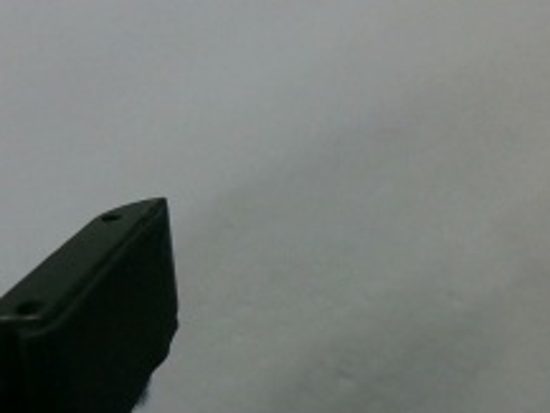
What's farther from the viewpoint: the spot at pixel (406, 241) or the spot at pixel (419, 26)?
The spot at pixel (419, 26).
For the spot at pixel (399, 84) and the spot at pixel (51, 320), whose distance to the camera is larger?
The spot at pixel (399, 84).
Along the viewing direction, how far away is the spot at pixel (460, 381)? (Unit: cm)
12.6 centimetres.
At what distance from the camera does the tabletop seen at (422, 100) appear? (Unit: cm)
16.8 centimetres.
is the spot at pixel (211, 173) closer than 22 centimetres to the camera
Yes.
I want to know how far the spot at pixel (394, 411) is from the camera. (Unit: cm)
12.7 centimetres.
